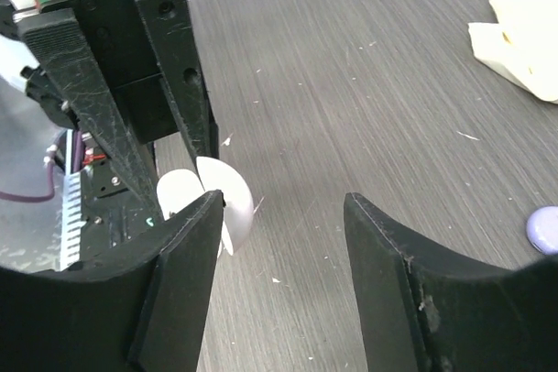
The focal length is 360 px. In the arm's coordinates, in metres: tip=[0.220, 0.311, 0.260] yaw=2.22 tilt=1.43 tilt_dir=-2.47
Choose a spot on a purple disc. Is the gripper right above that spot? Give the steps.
Purple disc: pixel (556, 230)
Going straight down, the gripper lands at: (323, 302)
Gap right in the image ≈ 0.220 m
Gap up in the image ≈ 0.050 m
Image right, in the arm's axes = (cos(yaw), sin(yaw)) = (cos(2.22), sin(2.22)) = (-0.605, 0.797)
Image up, in the arm's axes = (-sin(yaw), cos(yaw)) = (-0.797, -0.605)
Move = gap right · image right + gap up · image up = 0.220 · (-0.605, 0.797) + 0.050 · (-0.797, -0.605) = (-0.173, 0.145) m
New position = tip + move = (0.220, 0.311) + (-0.173, 0.145) = (0.047, 0.456) m
Distance to move = √((-0.173)² + 0.145²) = 0.226 m
Lined up (within 0.02 m)? 0.226 ≥ 0.02, so no
